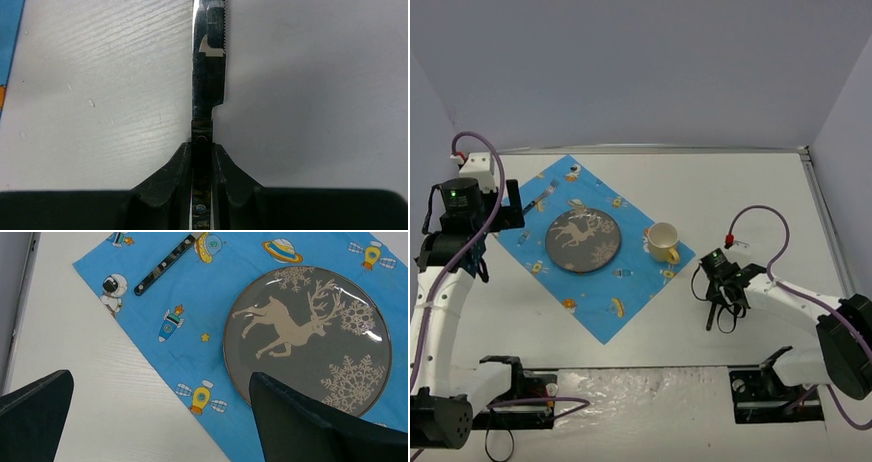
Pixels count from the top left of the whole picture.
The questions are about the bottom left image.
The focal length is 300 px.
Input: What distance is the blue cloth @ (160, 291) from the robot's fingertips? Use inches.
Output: around 11.2 in
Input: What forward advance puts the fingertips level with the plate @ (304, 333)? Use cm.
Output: around 17.9 cm
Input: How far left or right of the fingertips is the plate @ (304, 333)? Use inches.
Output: 7.1 in right
